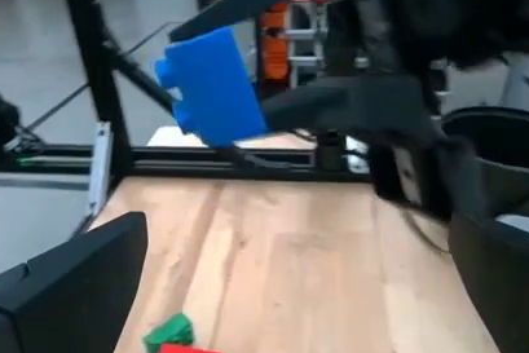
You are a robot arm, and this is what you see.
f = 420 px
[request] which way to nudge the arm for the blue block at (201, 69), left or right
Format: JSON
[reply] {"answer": "left"}
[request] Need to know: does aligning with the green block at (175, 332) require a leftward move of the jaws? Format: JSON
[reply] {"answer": true}
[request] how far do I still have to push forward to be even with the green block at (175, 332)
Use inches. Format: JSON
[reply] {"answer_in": 9.3}
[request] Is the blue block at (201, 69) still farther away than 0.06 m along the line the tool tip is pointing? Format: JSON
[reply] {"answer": false}
